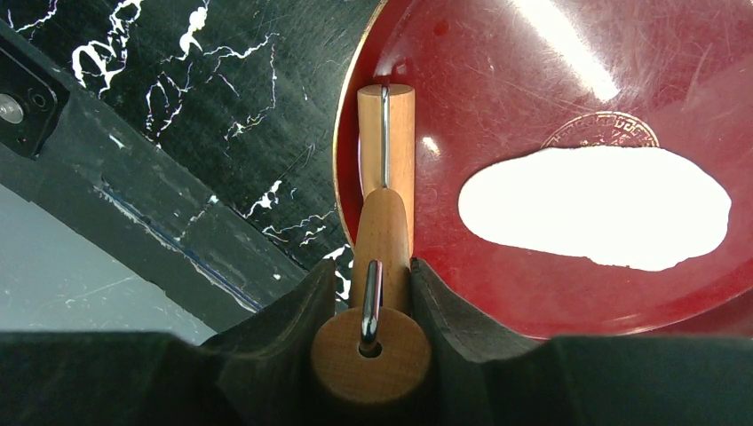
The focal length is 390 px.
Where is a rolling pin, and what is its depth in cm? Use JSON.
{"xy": [369, 348], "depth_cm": 7.6}
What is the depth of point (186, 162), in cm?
26.5
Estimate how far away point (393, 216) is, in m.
0.166
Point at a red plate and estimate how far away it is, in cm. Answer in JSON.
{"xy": [634, 79], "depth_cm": 19.8}
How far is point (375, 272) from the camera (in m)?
0.115
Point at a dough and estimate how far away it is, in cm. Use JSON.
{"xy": [621, 206], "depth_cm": 23.2}
